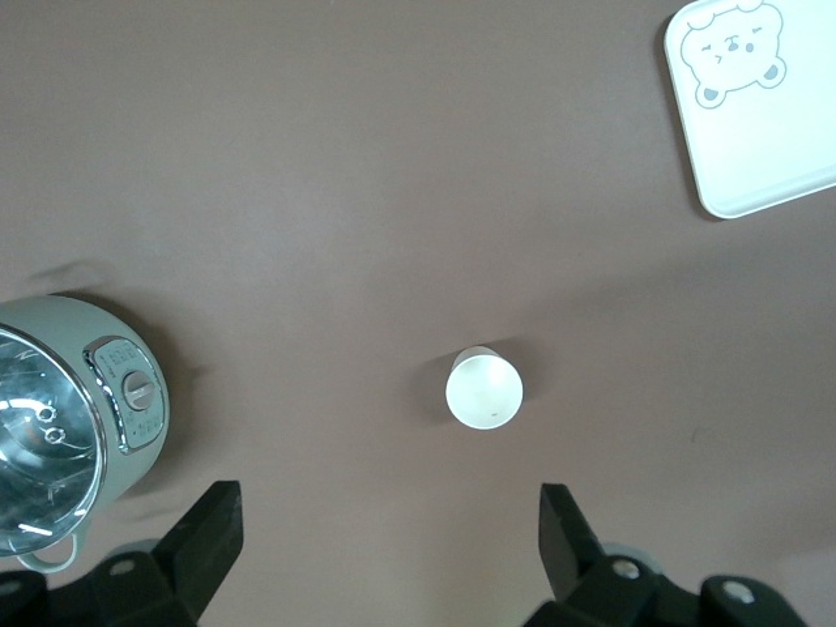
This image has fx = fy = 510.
**Question:** Checking: how far is the white cup seen at (483,384) from my camera right now? (in cm)
**Answer:** 51.3 centimetres

**Question:** You're trying to reach the white cup seen at (483,384). Move left or right?
**Answer:** Right

